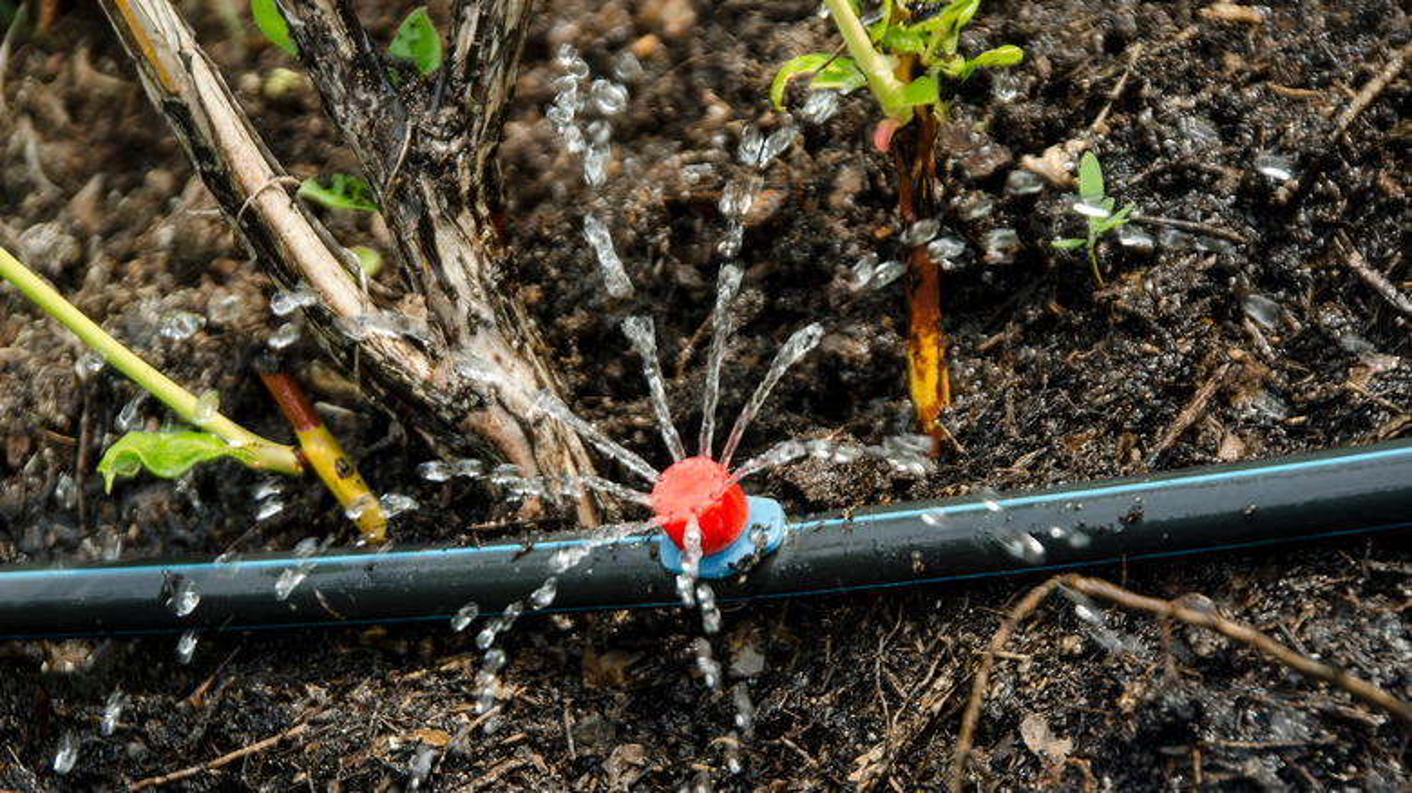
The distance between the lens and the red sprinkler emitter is thirty centimetres.
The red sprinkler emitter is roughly two centimetres across.
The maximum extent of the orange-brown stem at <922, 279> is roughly eight centimetres.
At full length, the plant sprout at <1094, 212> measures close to three centimetres.
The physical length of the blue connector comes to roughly three centimetres.
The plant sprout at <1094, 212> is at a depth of thirty-three centimetres.
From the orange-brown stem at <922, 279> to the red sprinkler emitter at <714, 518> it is eight centimetres.
